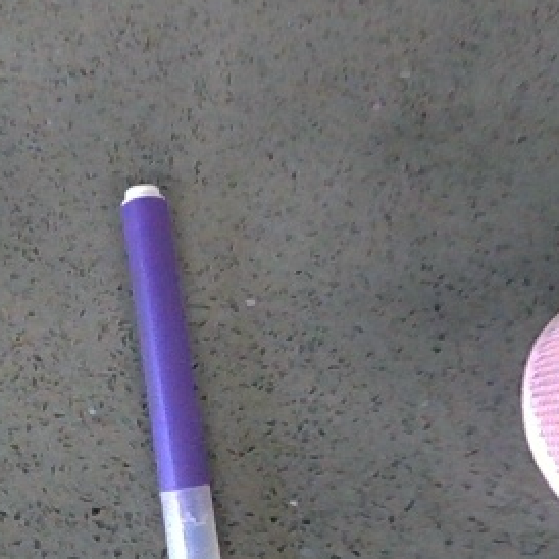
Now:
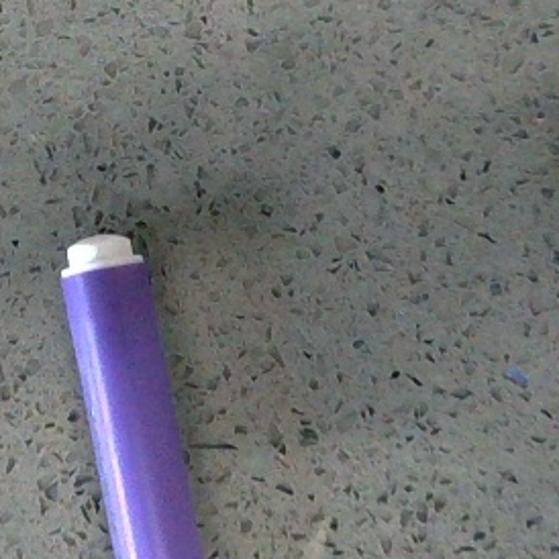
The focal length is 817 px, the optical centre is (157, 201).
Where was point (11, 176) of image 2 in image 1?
[94, 158]
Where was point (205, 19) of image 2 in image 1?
[204, 85]
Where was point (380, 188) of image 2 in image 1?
[293, 176]
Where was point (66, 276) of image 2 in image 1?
[126, 202]
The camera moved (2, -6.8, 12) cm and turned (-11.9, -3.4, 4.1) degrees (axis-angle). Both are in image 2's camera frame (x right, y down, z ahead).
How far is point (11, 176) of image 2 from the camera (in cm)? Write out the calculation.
Match in image 1: (94, 158)
Lens distortion: small
With the camera's turn undone = (94, 158) rotated by (11.9, 3.4, -4.1) degrees = (132, -13)
Shift in y = -13 − 176 = -189 px
Pixels from centre = -13 − 201 = -214 px
Depth = (focal length × move down − pixels from centre × move ahead) / shift = (817 × (-6.8) − (-214) × 12) / (-189) = (-5555.6 − (-2568)) / (-189) = -2987.6 / (-189) = 15.8 cm
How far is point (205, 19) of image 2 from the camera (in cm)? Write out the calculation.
Match in image 1: (204, 85)
Lens distortion: small
With the camera's turn undone = (204, 85) rotated by (11.9, 3.4, -4.1) degrees = (242, -102)
Shift in y = -102 − 19 = -121 px
Pixels from centre = -102 − 201 = -303 px
Depth = (focal length × move down − pixels from centre × move ahead) / shift = (817 × (-6.8) − (-303) × 12) / (-121) = (-5555.6 − (-3636)) / (-121) = -1919.6 / (-121) = 15.9 cm
